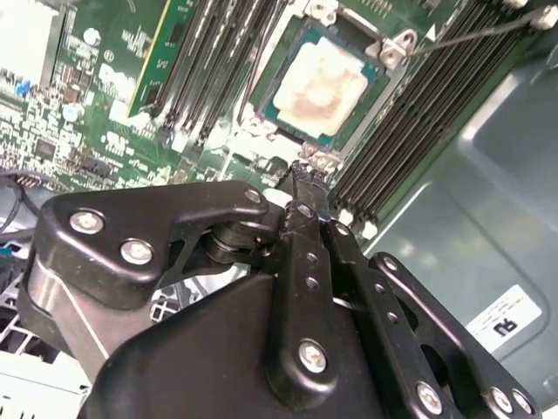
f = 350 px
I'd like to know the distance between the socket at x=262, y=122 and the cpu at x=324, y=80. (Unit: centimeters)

I'd say 4.2 centimetres.

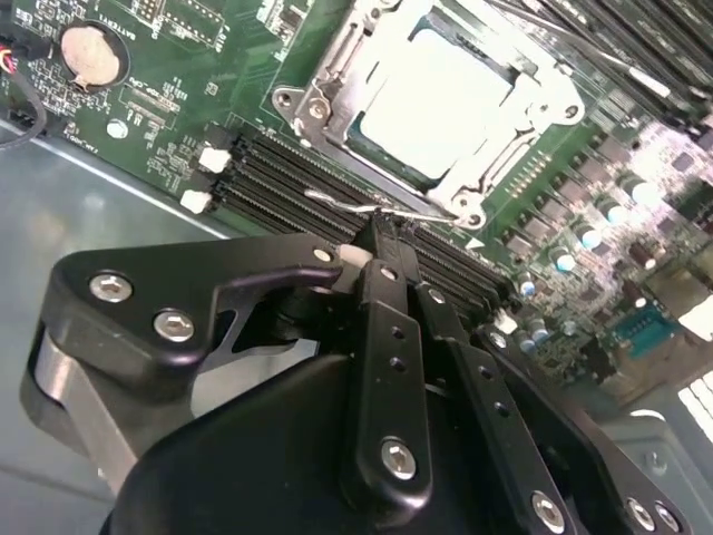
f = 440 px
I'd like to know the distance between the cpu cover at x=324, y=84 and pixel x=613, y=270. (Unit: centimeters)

I'd say 15.6 centimetres.

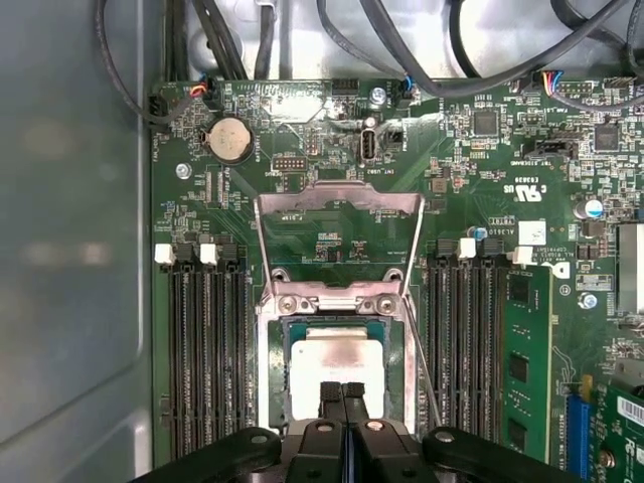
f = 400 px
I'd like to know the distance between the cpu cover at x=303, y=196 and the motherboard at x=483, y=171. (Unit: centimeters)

I'd say 8.7 centimetres.

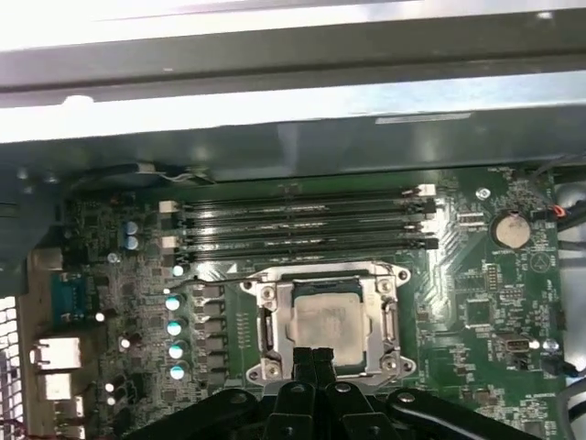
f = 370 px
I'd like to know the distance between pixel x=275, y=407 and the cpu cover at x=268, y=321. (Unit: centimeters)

I'd say 11.3 centimetres.

